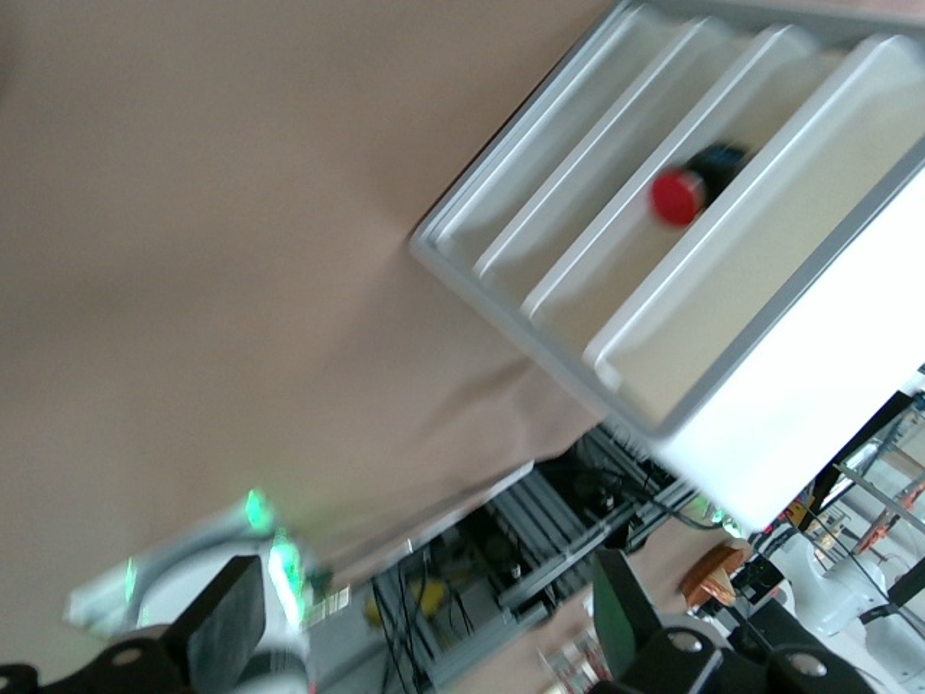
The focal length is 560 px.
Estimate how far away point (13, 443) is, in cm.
40.5
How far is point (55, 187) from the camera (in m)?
0.332
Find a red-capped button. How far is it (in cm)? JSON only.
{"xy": [680, 194], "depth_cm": 37.7}
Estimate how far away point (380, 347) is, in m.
0.548
